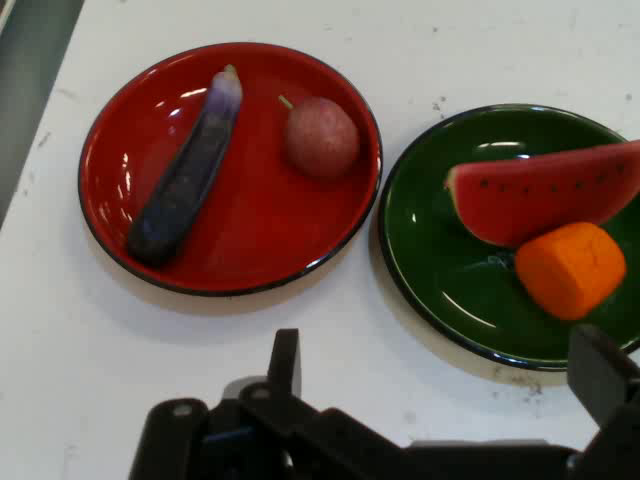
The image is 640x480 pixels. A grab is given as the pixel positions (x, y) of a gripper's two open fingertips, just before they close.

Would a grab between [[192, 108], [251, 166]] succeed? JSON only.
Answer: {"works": true}

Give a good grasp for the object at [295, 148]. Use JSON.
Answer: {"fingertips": [[147, 195], [245, 166]]}

